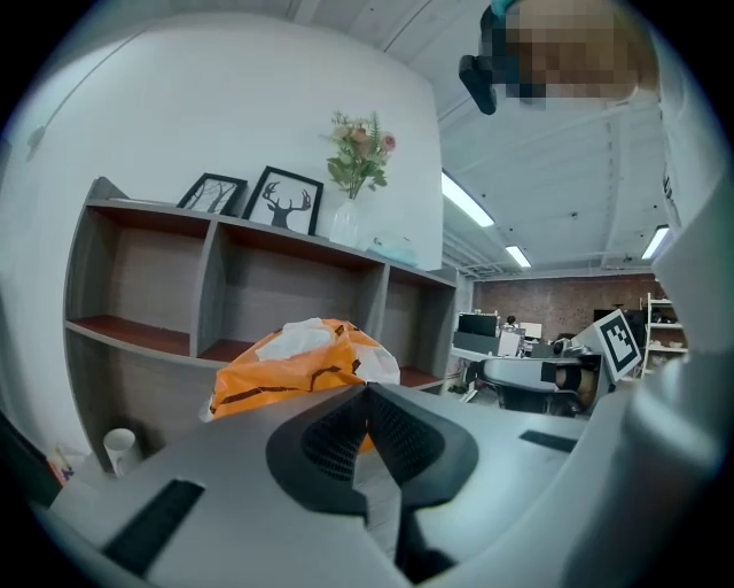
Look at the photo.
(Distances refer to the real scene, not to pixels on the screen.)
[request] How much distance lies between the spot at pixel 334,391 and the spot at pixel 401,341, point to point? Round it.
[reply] 0.47 meters.
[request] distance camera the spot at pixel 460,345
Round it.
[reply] 2.48 meters.
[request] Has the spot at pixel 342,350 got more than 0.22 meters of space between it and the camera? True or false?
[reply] False.
